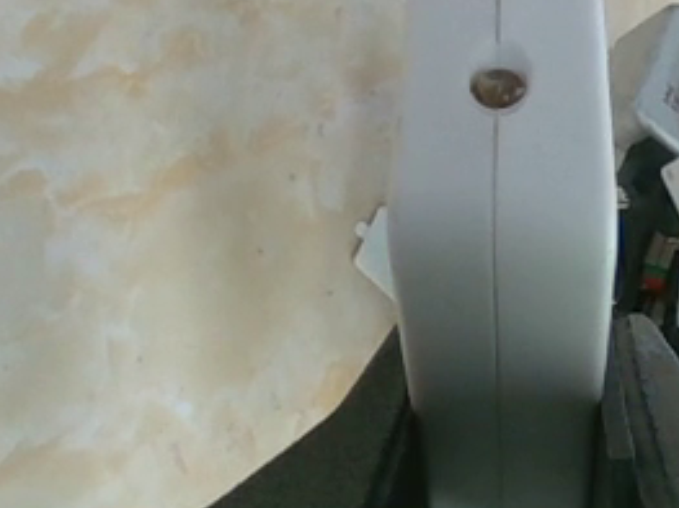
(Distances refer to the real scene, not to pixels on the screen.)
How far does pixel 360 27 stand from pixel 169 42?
79 millimetres

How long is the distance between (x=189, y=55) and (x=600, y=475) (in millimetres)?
233

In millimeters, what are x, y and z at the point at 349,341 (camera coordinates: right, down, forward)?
(5, 30, 390)

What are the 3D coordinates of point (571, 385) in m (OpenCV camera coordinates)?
(0.023, 0.013, 0.108)

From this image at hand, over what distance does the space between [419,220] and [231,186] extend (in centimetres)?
24.9

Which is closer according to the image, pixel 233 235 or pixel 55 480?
pixel 55 480

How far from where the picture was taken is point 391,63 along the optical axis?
15.31 inches

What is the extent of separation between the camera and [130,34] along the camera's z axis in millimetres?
310

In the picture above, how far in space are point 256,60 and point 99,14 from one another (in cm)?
5.7

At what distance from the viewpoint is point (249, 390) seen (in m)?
0.358

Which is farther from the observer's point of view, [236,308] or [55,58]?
[236,308]

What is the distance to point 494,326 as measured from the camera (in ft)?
0.337

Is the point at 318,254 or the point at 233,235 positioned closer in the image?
the point at 233,235

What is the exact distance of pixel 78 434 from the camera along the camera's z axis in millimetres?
314

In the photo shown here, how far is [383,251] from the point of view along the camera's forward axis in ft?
1.292

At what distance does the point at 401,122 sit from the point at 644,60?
7.35 inches

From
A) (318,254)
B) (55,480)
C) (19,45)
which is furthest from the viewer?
(318,254)

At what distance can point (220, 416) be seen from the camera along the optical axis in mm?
349

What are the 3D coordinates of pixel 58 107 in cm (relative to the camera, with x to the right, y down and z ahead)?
(-7.0, -3.8, 29.7)

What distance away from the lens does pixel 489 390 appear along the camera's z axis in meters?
0.110

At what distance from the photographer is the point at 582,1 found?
0.105 m

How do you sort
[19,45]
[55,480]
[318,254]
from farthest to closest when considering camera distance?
[318,254] → [55,480] → [19,45]
